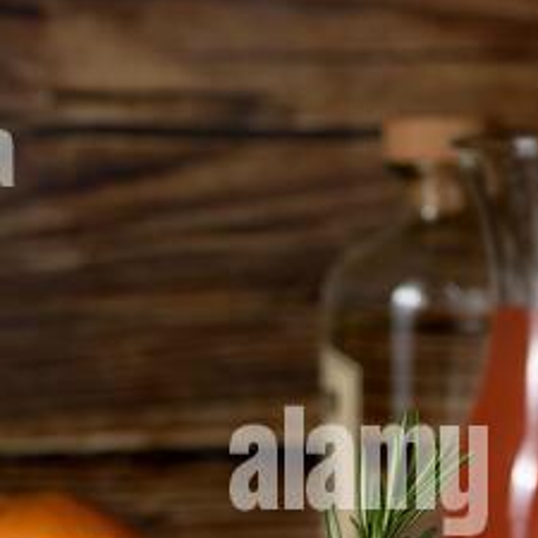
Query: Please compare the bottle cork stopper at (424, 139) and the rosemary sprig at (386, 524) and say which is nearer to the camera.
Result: rosemary sprig
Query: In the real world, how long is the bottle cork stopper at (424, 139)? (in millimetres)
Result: 38
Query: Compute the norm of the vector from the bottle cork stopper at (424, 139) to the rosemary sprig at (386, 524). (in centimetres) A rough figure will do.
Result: 41
